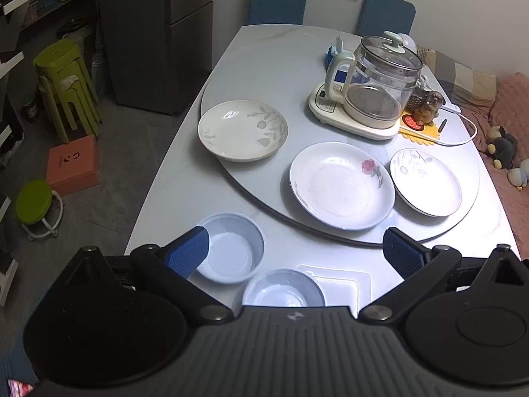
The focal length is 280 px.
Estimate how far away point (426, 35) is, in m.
1.644
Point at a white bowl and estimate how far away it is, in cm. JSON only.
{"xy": [279, 288], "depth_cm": 40.0}
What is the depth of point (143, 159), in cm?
145.0
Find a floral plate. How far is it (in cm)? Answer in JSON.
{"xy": [337, 181], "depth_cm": 51.4}
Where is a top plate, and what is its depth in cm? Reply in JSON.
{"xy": [240, 130], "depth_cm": 59.2}
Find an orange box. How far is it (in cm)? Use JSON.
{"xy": [73, 164], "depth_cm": 116.5}
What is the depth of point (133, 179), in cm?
134.6
